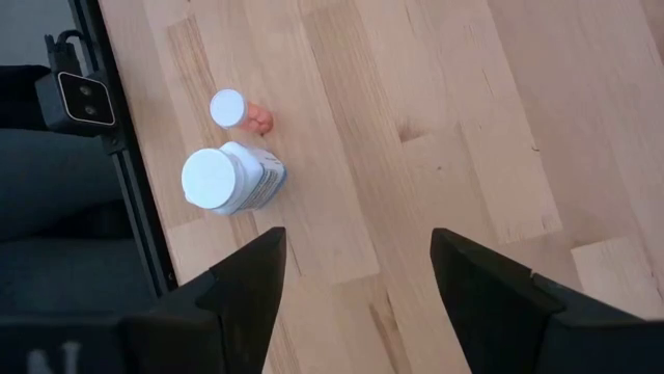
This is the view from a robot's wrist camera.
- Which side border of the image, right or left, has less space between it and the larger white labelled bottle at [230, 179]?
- Left.
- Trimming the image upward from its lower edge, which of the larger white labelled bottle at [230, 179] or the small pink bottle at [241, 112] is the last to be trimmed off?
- The small pink bottle.
